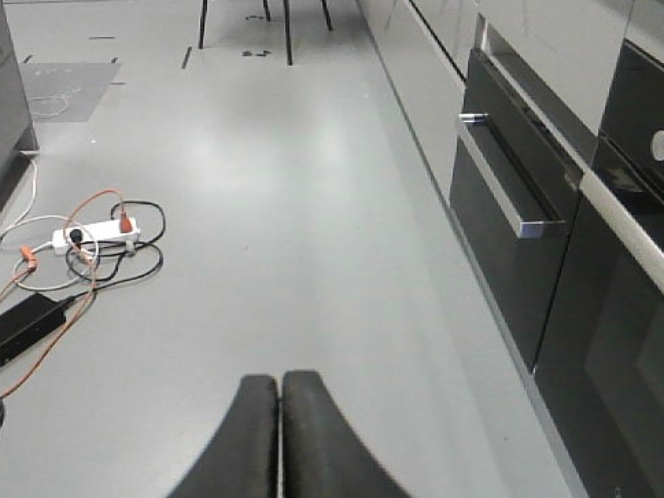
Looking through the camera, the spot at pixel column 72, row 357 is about 5 feet away.
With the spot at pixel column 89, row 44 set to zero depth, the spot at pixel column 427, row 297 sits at -5 feet.
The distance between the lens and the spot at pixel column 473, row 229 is 5 feet.
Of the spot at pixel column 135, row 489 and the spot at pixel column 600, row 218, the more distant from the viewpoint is the spot at pixel column 135, row 489.
